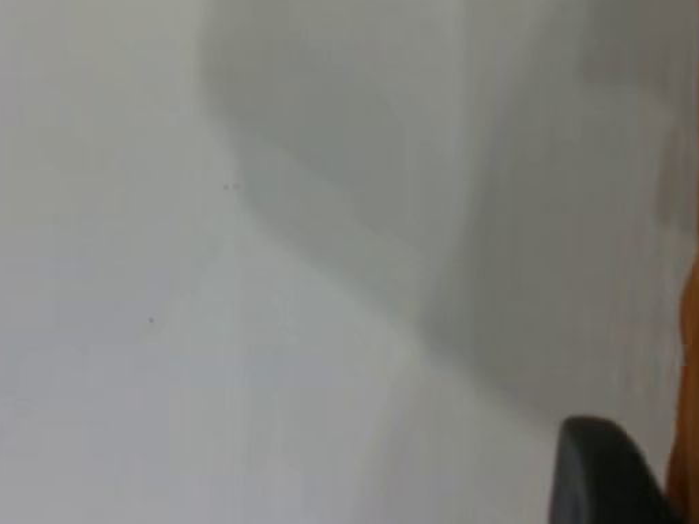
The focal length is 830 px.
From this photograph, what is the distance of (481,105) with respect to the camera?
0.727 feet

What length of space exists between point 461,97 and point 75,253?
15.8cm

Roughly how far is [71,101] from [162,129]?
47 millimetres

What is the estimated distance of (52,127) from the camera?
309 mm

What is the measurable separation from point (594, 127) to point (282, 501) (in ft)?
0.472

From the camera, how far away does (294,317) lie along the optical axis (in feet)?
0.830

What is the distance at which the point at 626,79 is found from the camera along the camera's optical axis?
0.677 ft

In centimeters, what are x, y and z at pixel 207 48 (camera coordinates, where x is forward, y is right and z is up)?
(26.7, -4.5, 6.7)

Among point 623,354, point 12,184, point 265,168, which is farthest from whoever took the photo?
point 12,184

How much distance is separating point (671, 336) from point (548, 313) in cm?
3.0

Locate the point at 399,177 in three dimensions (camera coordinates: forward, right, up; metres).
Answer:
(0.232, 0.014, 0.023)

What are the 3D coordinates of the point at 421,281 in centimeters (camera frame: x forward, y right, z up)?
(23.1, 2.0, -0.5)

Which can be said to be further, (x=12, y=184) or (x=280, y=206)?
(x=12, y=184)

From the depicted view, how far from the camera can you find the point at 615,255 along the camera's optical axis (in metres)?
0.207

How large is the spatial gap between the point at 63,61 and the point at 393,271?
0.154 m

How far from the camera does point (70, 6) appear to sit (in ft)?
0.988

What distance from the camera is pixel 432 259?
0.228 metres

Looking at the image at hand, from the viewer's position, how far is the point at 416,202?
23.0cm

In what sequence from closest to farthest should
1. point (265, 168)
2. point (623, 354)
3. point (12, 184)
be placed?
point (623, 354), point (265, 168), point (12, 184)

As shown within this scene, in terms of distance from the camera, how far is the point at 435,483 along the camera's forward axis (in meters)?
0.233

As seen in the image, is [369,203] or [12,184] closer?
[369,203]

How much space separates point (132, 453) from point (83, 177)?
3.93 inches
